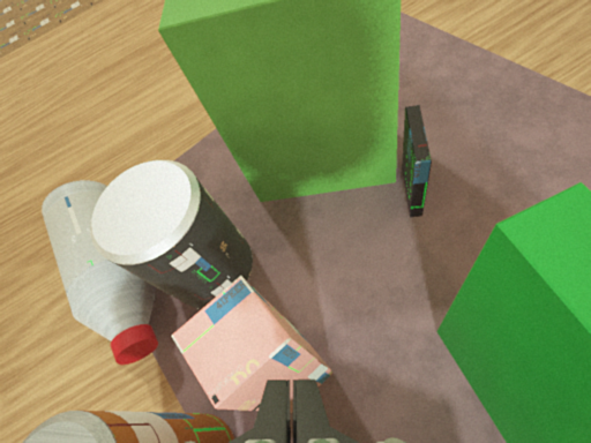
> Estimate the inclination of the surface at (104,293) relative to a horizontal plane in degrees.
Approx. 32 deg
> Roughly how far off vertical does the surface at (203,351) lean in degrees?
Approx. 90 deg
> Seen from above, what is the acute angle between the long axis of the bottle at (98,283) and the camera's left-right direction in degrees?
Approx. 56 deg
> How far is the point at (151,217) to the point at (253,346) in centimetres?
Approx. 11.2 centimetres
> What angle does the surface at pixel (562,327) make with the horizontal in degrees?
Approx. 90 deg
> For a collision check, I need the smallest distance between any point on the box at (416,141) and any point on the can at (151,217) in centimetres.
Approx. 13.4 centimetres
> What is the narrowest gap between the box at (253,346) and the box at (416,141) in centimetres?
Approx. 12.8 centimetres
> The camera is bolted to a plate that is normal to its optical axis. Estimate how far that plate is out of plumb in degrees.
Approx. 59 deg
